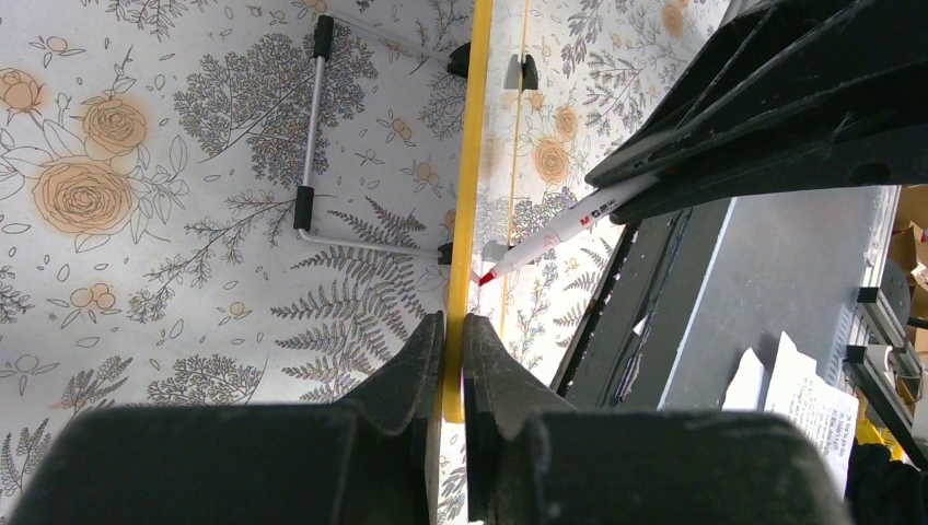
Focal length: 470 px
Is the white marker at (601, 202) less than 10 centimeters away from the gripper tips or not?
yes
